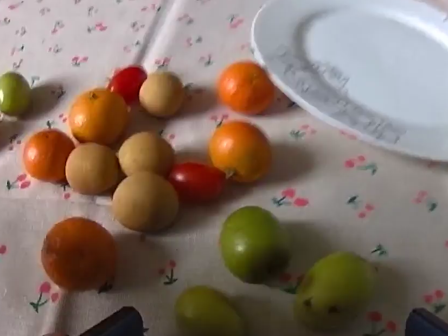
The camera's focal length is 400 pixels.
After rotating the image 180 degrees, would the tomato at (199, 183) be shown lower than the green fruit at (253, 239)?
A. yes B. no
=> A
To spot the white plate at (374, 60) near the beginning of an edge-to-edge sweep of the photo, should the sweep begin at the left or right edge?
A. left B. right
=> B
